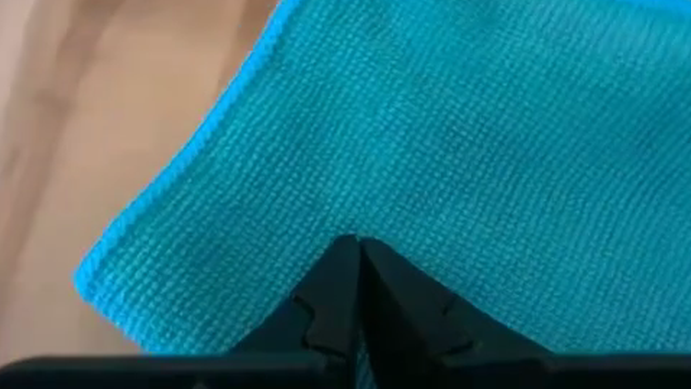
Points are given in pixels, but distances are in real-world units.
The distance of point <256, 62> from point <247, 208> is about 3.3 cm.
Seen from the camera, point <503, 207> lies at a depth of 10.7 cm.
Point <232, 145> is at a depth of 10.1 cm.
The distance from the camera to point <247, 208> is 10.1 cm.
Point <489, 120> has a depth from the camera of 10.9 cm.
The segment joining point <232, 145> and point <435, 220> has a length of 4.8 cm.
